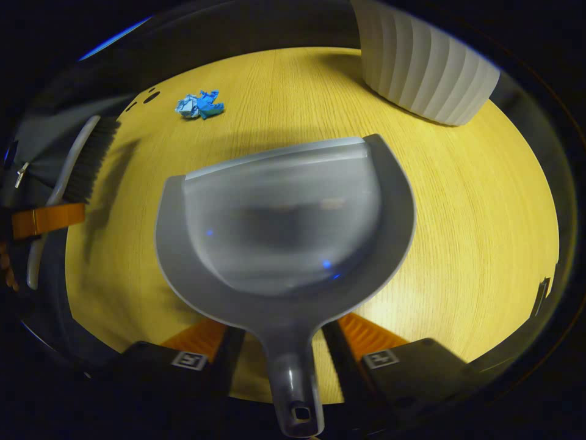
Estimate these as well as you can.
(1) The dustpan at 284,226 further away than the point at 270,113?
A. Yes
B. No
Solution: B.
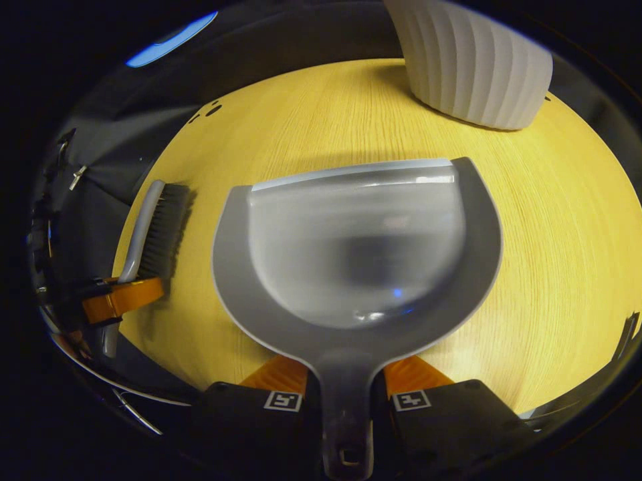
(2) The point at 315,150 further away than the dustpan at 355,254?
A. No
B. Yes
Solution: B.
